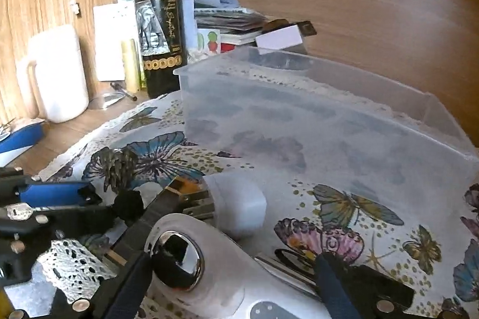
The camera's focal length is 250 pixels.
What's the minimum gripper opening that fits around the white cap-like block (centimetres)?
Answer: 2.9 centimetres
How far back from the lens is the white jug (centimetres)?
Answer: 25.7 centimetres
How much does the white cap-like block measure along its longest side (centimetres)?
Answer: 4.1 centimetres
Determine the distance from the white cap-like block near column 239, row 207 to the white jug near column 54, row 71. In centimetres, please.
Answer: 34.2 centimetres
